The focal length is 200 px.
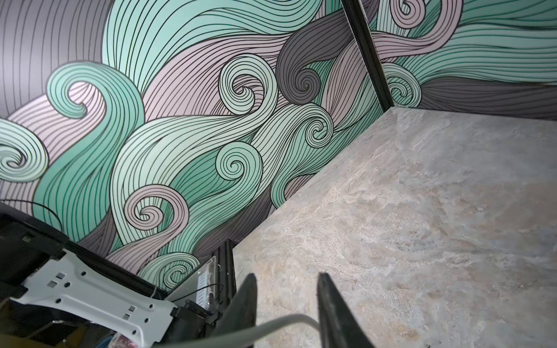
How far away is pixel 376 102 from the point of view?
0.716 meters

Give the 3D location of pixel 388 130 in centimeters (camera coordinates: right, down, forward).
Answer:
(31.2, -11.8, 60.3)

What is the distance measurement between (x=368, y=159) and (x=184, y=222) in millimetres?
610

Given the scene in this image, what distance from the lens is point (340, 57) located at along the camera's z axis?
62.4 cm

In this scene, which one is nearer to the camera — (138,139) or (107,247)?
(138,139)

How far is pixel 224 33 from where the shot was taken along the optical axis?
1.675ft

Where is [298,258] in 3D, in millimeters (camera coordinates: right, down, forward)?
(28, 198, 474)

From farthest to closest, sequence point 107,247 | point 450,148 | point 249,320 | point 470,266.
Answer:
point 107,247
point 450,148
point 470,266
point 249,320

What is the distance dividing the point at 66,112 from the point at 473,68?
940 mm

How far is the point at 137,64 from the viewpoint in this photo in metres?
0.478

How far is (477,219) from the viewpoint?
0.319m

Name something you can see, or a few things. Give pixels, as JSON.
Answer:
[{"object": "cable", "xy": [278, 324]}]

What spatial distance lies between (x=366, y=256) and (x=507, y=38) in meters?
0.457

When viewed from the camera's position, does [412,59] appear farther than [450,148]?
Yes

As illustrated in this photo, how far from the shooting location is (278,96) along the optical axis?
605mm

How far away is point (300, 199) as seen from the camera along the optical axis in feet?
2.044

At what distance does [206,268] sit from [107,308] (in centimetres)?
37.0

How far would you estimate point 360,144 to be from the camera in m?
0.635
